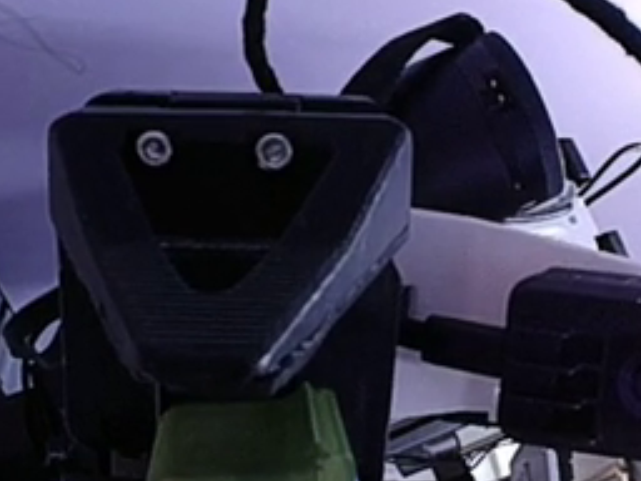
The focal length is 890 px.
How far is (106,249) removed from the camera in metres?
0.126

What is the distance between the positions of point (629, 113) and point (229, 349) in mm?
699

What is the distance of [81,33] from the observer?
0.627m

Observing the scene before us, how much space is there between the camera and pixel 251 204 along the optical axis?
0.512 feet

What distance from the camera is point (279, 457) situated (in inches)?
3.94

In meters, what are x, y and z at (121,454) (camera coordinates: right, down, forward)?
(-0.040, 0.044, 0.173)

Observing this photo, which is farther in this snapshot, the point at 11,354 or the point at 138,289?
the point at 11,354

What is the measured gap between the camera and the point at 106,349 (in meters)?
0.173

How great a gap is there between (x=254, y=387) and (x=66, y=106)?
1.933 ft

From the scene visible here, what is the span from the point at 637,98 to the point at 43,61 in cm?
49.2

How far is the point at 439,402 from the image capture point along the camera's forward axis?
202mm

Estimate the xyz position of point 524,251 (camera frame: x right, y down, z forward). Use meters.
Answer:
(0.046, 0.003, 0.195)

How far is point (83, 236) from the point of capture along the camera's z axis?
130 mm

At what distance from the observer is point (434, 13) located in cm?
66.4

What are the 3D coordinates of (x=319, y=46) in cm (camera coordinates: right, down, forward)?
(0.0, -14.6, 66.0)

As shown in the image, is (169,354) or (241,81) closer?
(169,354)

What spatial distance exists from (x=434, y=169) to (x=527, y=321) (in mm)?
92

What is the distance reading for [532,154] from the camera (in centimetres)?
25.7

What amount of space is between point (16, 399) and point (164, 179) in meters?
0.405
